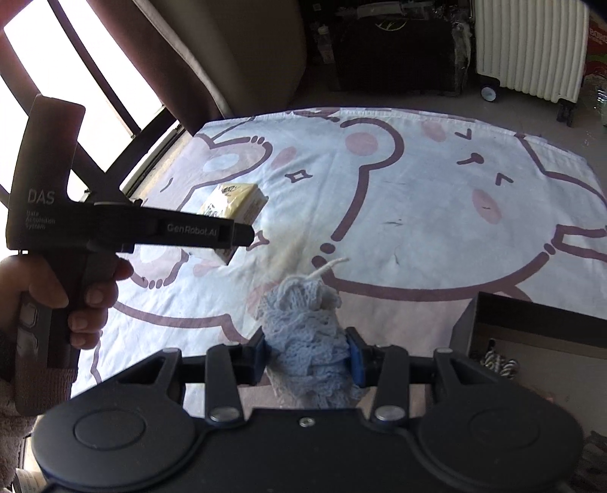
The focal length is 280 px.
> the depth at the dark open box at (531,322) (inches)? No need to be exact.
6 inches.
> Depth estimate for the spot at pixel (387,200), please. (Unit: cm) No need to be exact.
28 centimeters.
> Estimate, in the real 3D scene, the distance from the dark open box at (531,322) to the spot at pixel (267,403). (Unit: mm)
207 millimeters.
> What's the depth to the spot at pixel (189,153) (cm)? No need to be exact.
46 centimeters.
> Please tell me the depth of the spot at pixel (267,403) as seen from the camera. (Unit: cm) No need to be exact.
21 centimeters.
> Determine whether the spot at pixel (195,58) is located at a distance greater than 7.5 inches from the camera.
Yes.
